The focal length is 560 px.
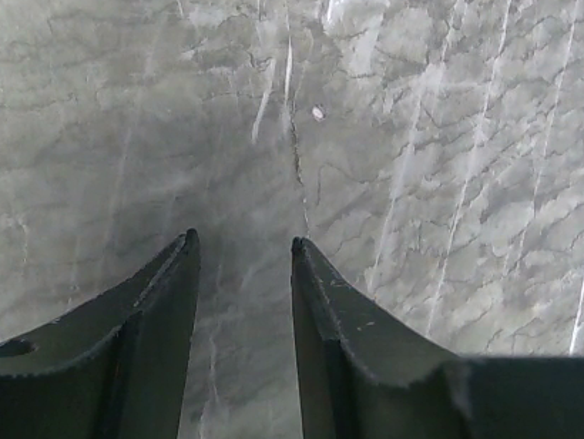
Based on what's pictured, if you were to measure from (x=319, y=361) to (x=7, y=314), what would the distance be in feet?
0.29

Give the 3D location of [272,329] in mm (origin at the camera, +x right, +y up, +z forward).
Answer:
(-6, -33, 169)

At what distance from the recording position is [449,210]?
195 mm

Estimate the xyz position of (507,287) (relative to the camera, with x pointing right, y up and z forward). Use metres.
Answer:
(0.080, -0.025, 0.214)

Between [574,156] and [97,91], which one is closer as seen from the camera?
[97,91]

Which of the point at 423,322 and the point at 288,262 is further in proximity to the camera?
the point at 423,322

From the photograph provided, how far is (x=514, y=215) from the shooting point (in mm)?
211

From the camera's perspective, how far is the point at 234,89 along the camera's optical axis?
15.3cm

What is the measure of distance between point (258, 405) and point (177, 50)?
106mm

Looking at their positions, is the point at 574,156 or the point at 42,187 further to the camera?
the point at 574,156

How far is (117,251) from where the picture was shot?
0.14 meters

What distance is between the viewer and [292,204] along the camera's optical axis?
0.17 metres

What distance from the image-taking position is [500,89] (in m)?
0.20

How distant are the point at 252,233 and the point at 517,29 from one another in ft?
0.41

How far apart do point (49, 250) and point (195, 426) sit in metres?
0.07

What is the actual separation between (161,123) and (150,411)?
75 mm

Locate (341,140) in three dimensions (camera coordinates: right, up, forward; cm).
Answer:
(1.5, 2.4, 17.1)

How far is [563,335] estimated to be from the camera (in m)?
0.23

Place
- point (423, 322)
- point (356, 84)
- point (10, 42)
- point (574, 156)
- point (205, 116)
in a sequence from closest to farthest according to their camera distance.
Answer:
point (10, 42) → point (205, 116) → point (356, 84) → point (423, 322) → point (574, 156)

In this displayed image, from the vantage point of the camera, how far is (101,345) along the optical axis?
0.08m

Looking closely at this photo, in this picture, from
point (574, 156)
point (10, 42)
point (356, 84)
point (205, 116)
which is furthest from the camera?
point (574, 156)

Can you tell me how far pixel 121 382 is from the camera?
0.260 feet

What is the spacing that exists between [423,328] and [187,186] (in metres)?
0.10
